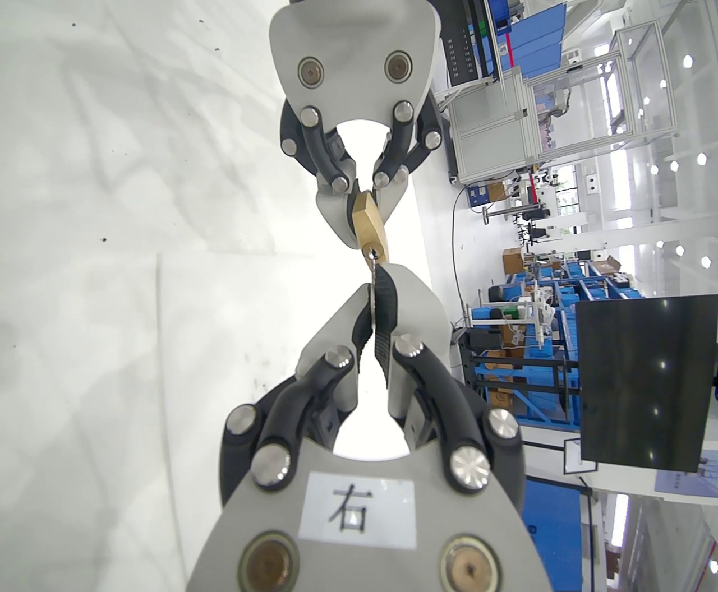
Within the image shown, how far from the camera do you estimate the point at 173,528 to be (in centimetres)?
15.8

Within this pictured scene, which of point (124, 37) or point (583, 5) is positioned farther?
point (583, 5)

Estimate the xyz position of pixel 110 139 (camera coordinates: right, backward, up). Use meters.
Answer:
(-0.162, -0.152, 0.089)

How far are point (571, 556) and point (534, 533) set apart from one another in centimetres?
34.6

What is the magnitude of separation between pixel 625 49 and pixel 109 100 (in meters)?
3.938

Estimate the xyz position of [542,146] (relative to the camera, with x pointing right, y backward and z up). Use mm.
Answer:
(1867, -2753, 1431)

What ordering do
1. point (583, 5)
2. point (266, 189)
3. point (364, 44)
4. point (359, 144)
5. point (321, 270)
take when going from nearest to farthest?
1. point (364, 44)
2. point (266, 189)
3. point (321, 270)
4. point (359, 144)
5. point (583, 5)

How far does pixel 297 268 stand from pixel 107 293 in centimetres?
14.7

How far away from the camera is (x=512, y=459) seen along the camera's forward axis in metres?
0.065

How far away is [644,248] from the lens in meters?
4.710

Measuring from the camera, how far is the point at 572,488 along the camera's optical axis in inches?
104.72

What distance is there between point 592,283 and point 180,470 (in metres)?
6.114

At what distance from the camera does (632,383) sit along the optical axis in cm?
181.7

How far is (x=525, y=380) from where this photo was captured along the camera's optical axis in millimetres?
2769

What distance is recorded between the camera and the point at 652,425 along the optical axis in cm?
179.5

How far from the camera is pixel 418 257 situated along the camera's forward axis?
0.496 m

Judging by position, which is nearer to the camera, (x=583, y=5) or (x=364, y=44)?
(x=364, y=44)

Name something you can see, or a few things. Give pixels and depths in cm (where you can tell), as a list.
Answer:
- silver key [372, 276]
- padlock [369, 229]: 14.7 cm
